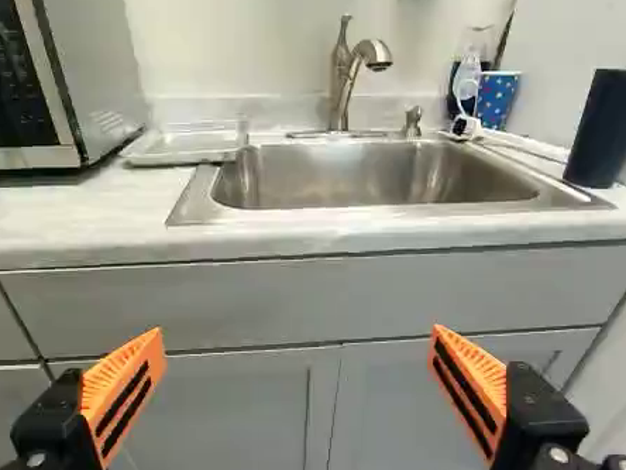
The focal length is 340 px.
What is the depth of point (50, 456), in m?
0.104
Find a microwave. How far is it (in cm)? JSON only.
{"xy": [21, 26], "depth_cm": 44.1}
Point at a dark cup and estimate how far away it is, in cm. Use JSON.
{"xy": [623, 93], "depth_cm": 46.4}
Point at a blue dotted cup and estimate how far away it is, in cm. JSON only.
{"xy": [498, 91], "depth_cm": 76.7}
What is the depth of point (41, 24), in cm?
44.7
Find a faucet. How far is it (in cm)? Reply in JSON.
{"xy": [372, 54], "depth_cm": 60.6}
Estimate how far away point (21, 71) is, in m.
0.469
